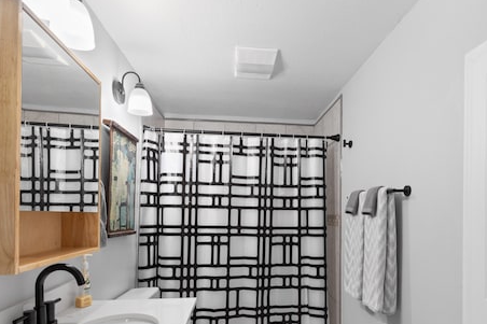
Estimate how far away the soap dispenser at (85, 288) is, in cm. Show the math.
Endpoints: (83, 255), (83, 308)
True size ≈ 24.2 cm
Size in the image = 308 - 255 = 53 px
Focal length ≈ 320 px
Depth = focal length · true size / size in the image = 320 · 24.2 / 53 = 146.1 cm
